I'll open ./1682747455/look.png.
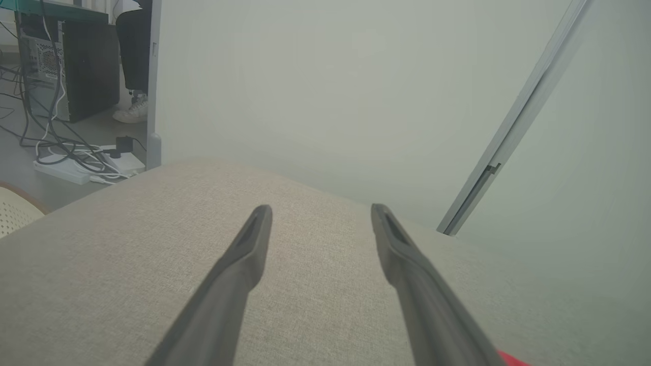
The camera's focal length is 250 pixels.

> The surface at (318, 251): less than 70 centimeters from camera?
Yes
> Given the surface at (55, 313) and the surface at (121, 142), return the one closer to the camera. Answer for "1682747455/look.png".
The surface at (55, 313)
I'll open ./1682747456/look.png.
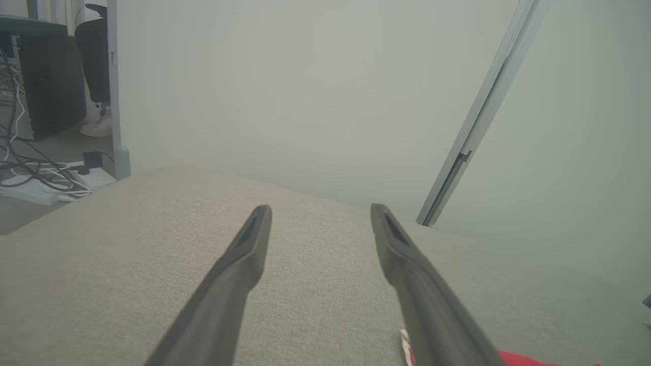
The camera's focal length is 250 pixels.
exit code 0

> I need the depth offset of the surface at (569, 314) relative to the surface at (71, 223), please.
Around 5.7 centimeters
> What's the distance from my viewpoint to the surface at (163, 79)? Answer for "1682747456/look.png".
Around 67.4 centimeters
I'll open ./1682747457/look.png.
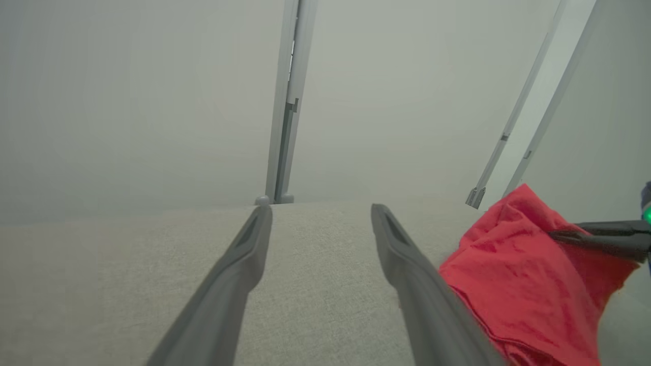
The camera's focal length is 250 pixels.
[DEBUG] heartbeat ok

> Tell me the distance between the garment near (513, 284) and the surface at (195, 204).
Around 61.4 centimeters
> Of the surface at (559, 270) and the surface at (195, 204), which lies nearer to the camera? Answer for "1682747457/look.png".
The surface at (559, 270)
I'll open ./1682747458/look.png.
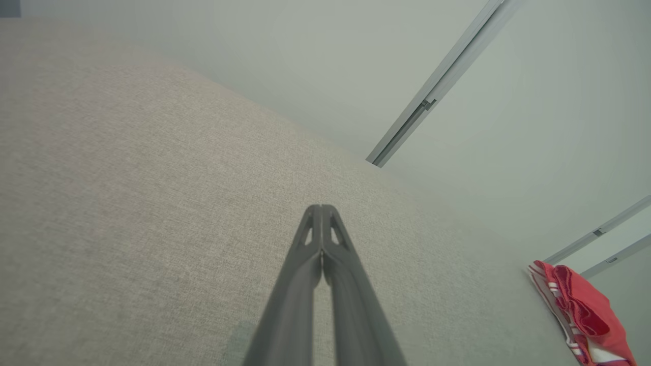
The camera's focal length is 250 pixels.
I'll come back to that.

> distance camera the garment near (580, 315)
Around 37.2 centimeters
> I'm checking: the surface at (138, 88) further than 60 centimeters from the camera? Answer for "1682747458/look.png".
No
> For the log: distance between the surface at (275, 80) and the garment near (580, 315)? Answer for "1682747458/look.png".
Around 76.4 centimeters
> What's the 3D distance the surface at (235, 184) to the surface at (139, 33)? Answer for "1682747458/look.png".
Around 60.2 centimeters
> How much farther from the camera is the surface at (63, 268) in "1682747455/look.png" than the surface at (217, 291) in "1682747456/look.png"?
14.7 centimeters
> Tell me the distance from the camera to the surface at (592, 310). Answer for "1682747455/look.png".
Around 39.7 centimeters
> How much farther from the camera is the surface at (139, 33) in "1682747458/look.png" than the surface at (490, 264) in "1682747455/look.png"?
14.1 centimeters
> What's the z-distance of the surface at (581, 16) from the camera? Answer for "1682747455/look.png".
Around 55.0 centimeters
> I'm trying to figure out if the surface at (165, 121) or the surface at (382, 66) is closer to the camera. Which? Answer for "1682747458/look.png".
The surface at (165, 121)
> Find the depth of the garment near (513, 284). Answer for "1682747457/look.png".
Around 23.9 centimeters
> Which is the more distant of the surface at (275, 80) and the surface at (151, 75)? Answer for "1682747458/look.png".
The surface at (275, 80)
